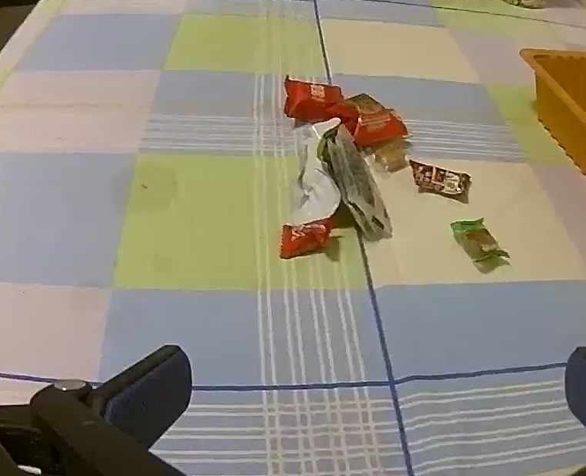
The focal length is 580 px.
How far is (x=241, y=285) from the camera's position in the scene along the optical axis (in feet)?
1.273

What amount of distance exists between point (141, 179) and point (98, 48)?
0.248m

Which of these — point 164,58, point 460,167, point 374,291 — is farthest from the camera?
point 164,58

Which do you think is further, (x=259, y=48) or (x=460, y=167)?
(x=259, y=48)

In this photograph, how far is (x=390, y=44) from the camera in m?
0.663

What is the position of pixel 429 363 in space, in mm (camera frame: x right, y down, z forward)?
(83, 79, 347)

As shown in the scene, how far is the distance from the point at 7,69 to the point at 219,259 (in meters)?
0.378

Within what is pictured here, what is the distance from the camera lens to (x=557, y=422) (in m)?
0.314

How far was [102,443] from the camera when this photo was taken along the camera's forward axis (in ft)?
0.257

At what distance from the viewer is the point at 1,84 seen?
55.3 cm

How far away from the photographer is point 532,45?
0.694 meters

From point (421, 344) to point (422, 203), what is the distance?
13.8cm

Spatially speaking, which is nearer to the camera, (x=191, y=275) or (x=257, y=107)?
(x=191, y=275)

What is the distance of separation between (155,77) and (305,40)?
0.189 m

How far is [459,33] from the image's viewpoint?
27.50 inches

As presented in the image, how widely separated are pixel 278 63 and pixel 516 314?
37.8 cm

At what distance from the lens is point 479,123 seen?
0.545 m

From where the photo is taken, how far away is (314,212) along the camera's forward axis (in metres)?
0.435

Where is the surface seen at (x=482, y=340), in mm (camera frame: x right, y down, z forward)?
(122, 68, 360)

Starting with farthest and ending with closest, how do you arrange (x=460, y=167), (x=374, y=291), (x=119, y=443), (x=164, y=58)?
(x=164, y=58) → (x=460, y=167) → (x=374, y=291) → (x=119, y=443)

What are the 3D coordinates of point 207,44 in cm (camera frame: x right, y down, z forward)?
(-10.2, -21.9, 63.2)

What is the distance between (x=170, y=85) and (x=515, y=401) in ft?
1.423

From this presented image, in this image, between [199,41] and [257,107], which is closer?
[257,107]
